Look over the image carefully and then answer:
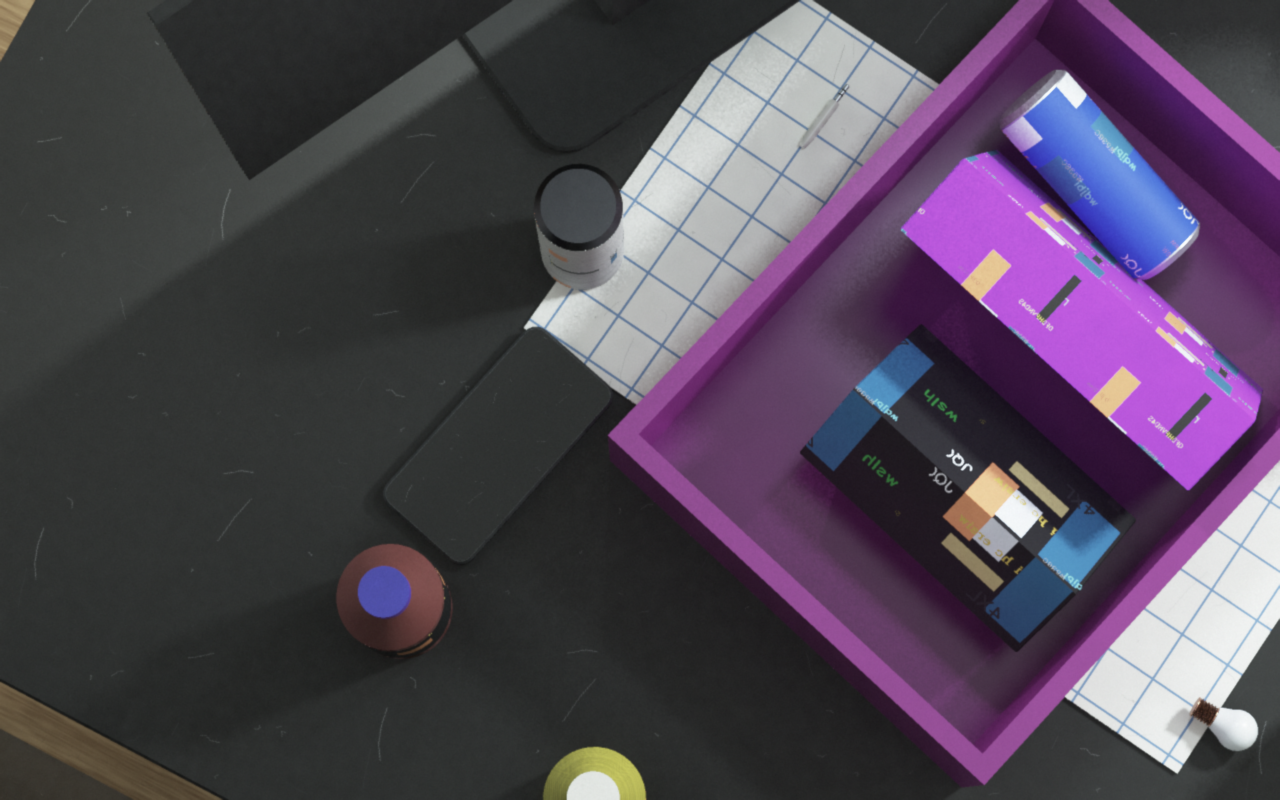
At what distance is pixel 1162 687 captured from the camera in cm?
180.1

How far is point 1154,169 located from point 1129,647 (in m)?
0.307

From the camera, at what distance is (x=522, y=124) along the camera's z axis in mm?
1856

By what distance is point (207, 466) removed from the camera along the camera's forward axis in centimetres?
182.4

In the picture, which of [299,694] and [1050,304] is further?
[299,694]

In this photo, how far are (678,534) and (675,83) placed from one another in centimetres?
28.9

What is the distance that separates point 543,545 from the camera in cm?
181.7

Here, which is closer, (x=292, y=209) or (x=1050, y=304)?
(x=1050, y=304)

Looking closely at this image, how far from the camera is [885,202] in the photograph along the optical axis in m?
1.846

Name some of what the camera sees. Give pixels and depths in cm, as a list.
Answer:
- bulb (1227, 724): 177.6 cm
- plug (822, 118): 184.7 cm

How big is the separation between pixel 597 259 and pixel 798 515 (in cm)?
21.4

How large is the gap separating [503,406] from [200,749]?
285 millimetres

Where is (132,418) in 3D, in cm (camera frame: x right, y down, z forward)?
(-32.2, 1.2, 182.9)

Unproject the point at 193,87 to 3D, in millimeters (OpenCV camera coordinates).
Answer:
(-236, -165, 1525)

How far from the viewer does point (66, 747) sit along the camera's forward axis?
8.120 feet

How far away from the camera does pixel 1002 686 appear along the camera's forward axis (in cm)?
180.1

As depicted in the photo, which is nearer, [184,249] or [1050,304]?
[1050,304]

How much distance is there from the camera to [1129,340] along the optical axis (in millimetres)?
1669
